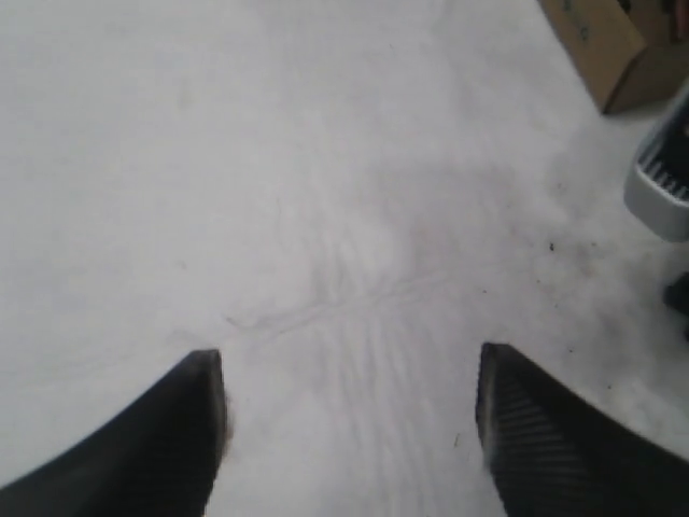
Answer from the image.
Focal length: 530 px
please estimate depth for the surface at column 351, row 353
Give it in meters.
0.257

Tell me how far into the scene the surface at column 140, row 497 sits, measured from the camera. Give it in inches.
2.9

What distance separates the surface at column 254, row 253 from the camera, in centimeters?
28.1

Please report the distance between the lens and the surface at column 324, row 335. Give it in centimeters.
26.2

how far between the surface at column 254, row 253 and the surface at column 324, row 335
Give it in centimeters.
5.8

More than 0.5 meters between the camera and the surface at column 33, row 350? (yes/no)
No

